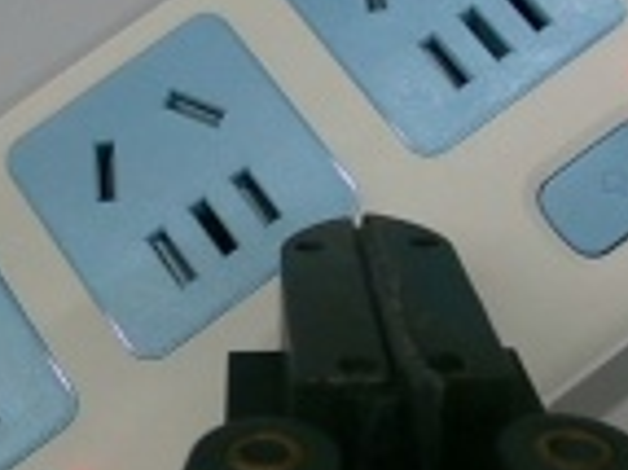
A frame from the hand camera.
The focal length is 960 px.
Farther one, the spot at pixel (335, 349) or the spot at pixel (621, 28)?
The spot at pixel (621, 28)
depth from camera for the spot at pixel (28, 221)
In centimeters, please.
11.9 cm
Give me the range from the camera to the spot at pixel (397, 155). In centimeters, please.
11.9 cm
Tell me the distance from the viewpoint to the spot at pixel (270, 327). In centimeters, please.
11.4 cm
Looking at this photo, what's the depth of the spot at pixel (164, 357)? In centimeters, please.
11.4 cm
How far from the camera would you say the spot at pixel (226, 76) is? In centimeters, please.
12.2 cm
